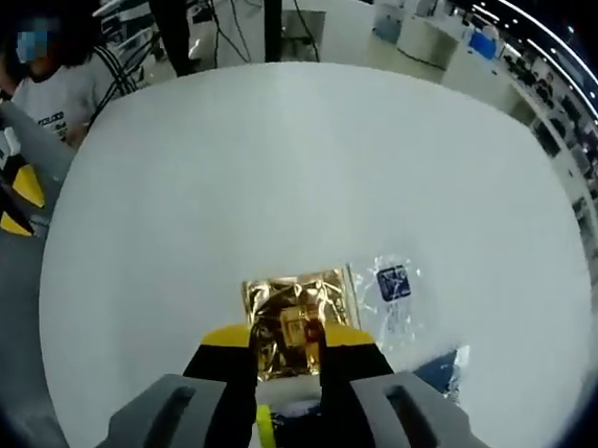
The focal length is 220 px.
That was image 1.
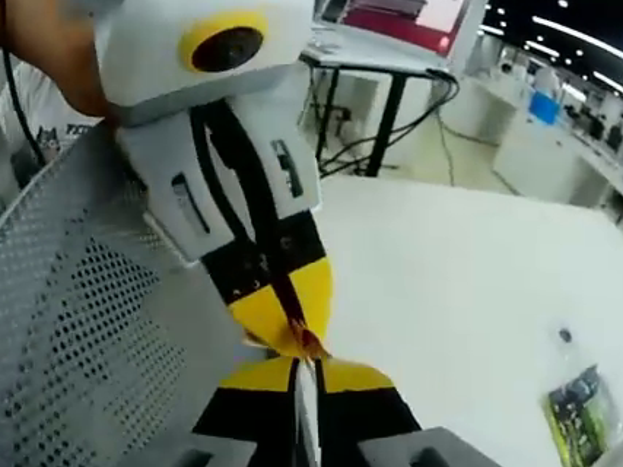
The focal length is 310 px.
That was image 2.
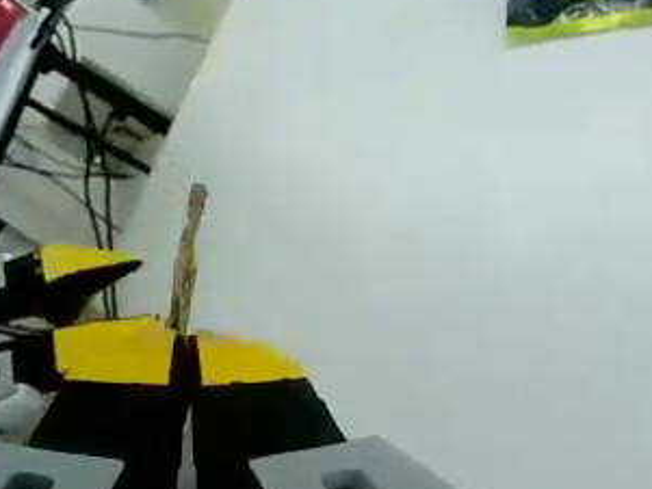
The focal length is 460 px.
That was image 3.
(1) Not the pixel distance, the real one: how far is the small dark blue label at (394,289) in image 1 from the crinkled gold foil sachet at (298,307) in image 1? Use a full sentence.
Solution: The actual distance between the small dark blue label at (394,289) in image 1 and the crinkled gold foil sachet at (298,307) in image 1 is close to 6.9 cm.
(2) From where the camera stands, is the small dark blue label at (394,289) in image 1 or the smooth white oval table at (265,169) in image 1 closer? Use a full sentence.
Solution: Of the small dark blue label at (394,289) in image 1 and the smooth white oval table at (265,169) in image 1, the shallower in depth is the small dark blue label.
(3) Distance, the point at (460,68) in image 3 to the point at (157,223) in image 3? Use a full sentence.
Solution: A string stretched from the point at (460,68) in image 3 to the point at (157,223) in image 3 would measure 30.5 cm.
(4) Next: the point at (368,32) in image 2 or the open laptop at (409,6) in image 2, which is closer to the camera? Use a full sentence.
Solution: Of the point at (368,32) in image 2 and the open laptop at (409,6) in image 2, the shallower in depth is the open laptop at (409,6) in image 2.
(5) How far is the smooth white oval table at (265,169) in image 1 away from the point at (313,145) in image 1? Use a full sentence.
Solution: The estimated distance from the point at (313,145) in image 1 to the smooth white oval table at (265,169) in image 1 is 5.2 cm.
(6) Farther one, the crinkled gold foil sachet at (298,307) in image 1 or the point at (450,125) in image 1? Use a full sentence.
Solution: Of the two, the crinkled gold foil sachet at (298,307) in image 1 and the point at (450,125) in image 1, the farther is the point at (450,125) in image 1.
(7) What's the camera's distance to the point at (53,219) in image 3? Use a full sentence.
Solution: From the lens, the point at (53,219) in image 3 is about 159.5 cm away.
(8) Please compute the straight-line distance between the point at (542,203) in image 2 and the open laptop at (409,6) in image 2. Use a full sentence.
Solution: As the crow flies, the point at (542,203) in image 2 to the open laptop at (409,6) in image 2 is 53.5 cm.
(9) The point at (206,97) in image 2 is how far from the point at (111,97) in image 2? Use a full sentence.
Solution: As the crow flies, the point at (111,97) in image 2 to the point at (206,97) in image 2 is 3.7 cm.
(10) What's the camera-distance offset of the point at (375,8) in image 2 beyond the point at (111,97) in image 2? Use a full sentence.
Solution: The extra depth of the point at (375,8) in image 2 over the point at (111,97) in image 2 is 44.4 cm.
